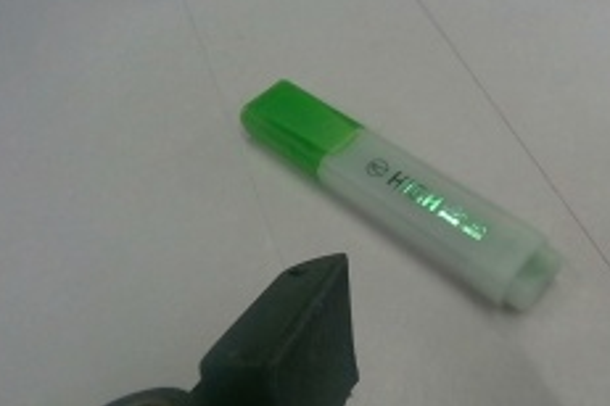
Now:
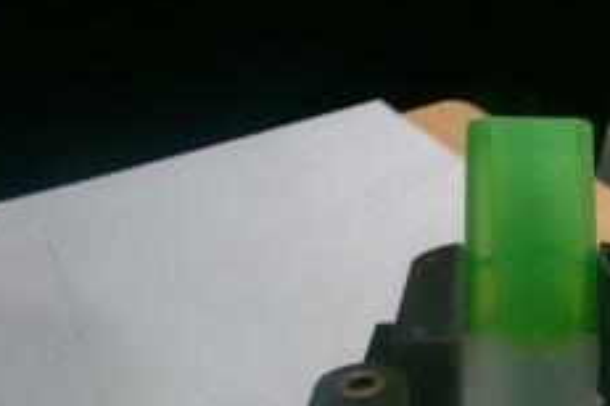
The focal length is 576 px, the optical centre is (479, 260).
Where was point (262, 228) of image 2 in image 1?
out of view
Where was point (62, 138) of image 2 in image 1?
out of view
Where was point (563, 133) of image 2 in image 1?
moved
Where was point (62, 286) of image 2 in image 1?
out of view
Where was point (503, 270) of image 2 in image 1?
moved
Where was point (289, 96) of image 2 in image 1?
out of view
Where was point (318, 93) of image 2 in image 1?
out of view
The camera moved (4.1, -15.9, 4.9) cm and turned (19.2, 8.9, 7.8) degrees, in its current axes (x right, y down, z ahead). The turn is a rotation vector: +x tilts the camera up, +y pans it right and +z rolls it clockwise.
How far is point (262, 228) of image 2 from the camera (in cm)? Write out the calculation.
Same point in image 1: out of view, so can't triangulate
Depth by eye: about 41.0 cm
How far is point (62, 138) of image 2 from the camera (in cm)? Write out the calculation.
Same point in image 1: out of view, so can't triangulate
Depth by eye: about 73.7 cm
